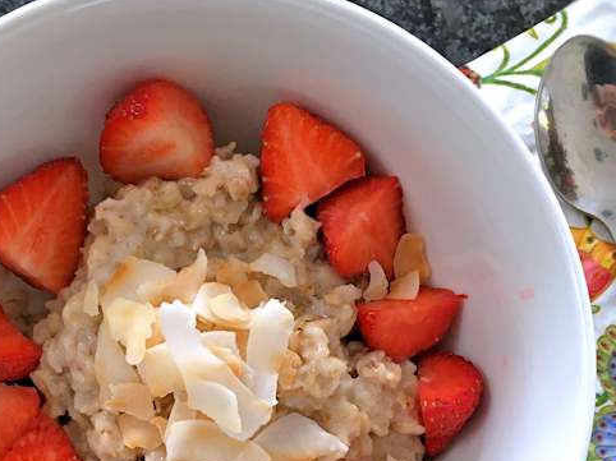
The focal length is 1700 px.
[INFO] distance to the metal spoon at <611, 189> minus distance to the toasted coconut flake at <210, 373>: 61 mm
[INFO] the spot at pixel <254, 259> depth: 361 mm
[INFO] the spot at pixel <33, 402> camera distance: 359 mm
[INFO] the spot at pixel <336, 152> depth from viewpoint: 358 mm
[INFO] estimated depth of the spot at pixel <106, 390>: 350 mm
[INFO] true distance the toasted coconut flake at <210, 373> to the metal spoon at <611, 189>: 120 mm
